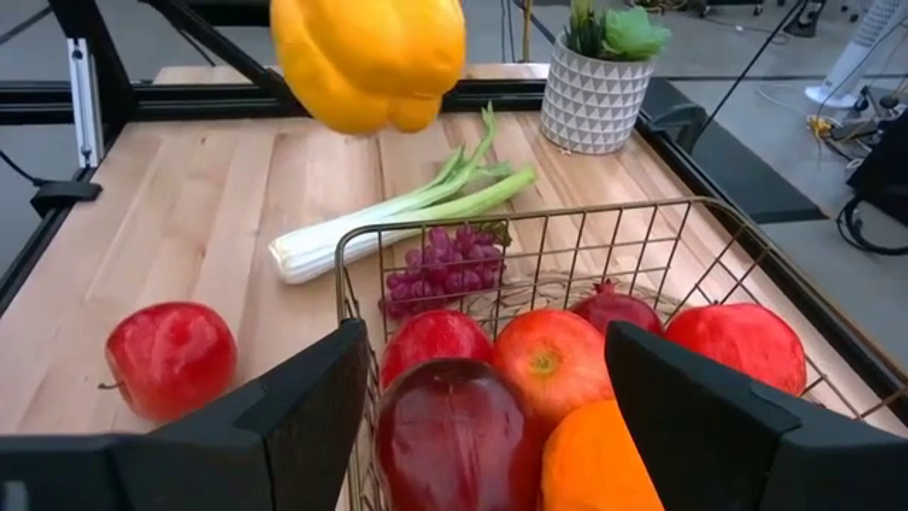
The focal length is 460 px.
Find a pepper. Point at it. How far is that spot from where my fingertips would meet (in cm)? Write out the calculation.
Where the fingertips would meet: pixel (495, 337), depth ≈ 10.9 cm
Pepper: pixel (368, 60), depth ≈ 16.2 cm
Forward = object depth - fingertip depth = 16.2 - 10.9 = 5.3 cm
Right of the fingertips ≈ -4.0 cm
Down from the fingertips ≈ -8.9 cm
Distance = √(forward² + right² + down²) = √(5.3² + (-4.0)² + (-8.9)²) = 11.1 cm
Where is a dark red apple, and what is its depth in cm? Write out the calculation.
Location: (457, 436)
Edge pixels: (376, 434), (544, 434)
Size in pixels = 544 - 376 = 168 px
True size ≈ 7.7 cm
Depth = focal length · true size / size in pixels = 460 · 7.7 / 168 = 21.1 cm
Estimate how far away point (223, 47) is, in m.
0.576
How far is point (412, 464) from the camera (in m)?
0.189
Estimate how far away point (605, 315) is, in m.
0.312
